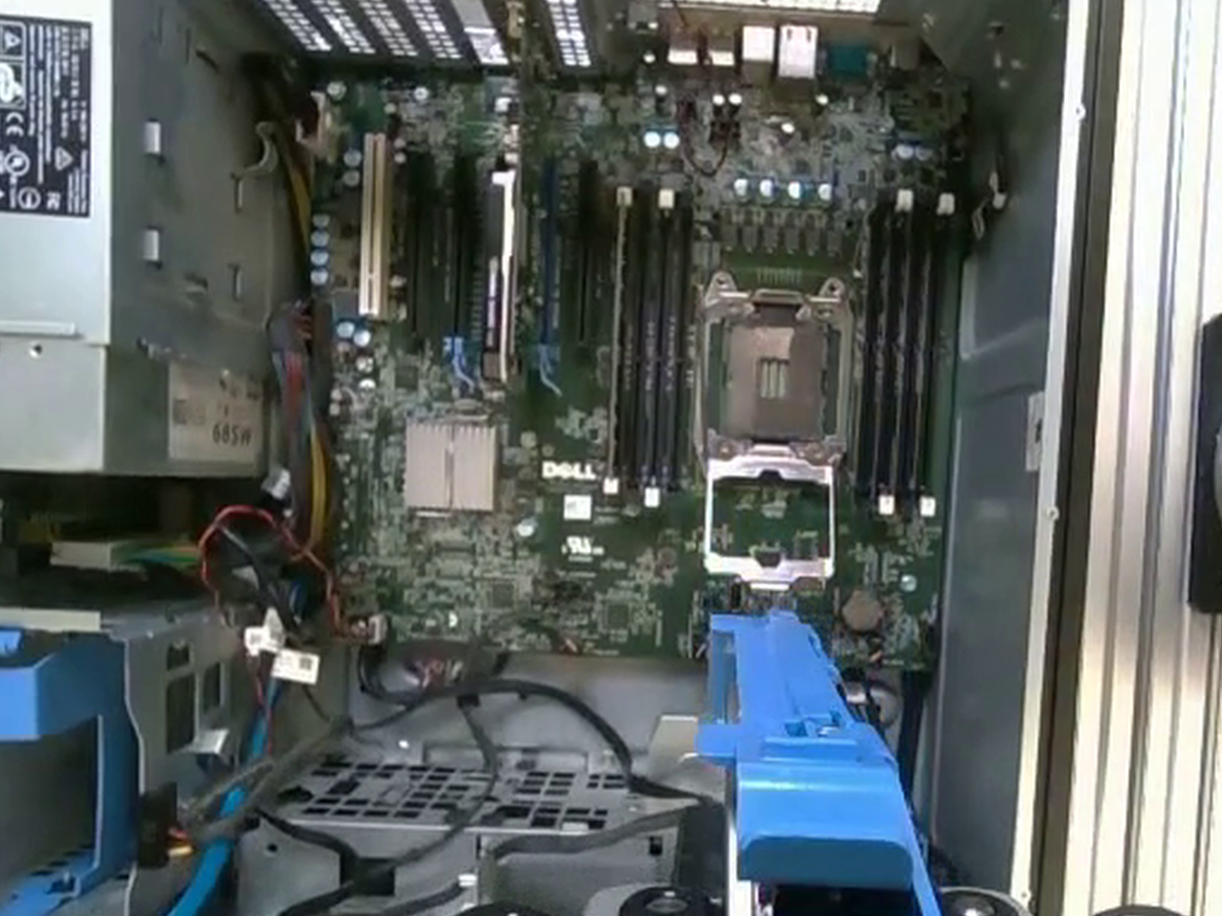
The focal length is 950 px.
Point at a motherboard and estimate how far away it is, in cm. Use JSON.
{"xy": [642, 316], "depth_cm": 47.6}
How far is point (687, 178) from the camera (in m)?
0.472
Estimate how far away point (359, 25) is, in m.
0.426
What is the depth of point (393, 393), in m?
0.477
